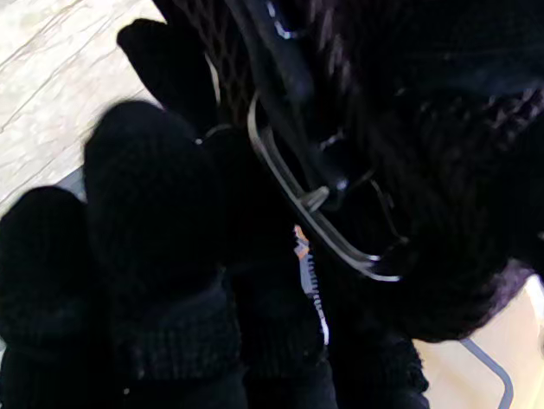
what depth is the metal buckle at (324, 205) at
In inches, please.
Depth: 3.7 in.
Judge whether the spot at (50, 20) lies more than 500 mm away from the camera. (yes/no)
No
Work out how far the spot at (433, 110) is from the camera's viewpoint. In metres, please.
Estimated at 0.081 m.
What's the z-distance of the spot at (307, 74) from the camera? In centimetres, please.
Roughly 8.6 cm from the viewpoint.
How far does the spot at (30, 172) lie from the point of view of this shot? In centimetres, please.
That's 37.7 cm.
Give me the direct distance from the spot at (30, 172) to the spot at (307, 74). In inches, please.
The distance is about 13.8 in.
